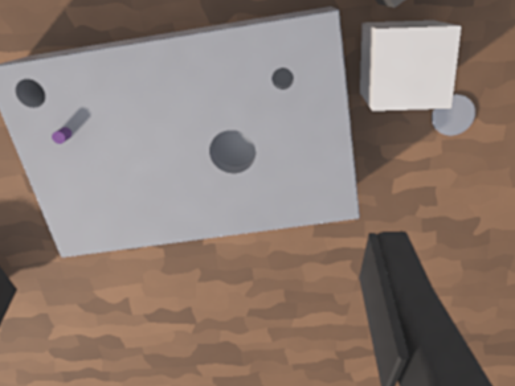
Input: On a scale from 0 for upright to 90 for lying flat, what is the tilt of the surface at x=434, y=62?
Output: approximately 90°
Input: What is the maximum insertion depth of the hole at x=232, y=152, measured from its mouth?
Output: approximately 10 millimetres
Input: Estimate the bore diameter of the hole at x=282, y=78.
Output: approximately 11 millimetres
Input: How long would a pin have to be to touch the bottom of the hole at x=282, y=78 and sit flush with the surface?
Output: approximately 8 millimetres
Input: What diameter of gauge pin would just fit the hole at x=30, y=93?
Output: approximately 15 millimetres
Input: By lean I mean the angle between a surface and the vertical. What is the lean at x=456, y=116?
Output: approximately 90°
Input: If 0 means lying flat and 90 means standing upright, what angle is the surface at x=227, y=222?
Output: approximately 0°
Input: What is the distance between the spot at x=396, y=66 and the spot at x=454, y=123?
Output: approximately 71 millimetres
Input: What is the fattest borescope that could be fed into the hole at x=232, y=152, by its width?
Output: approximately 24 millimetres
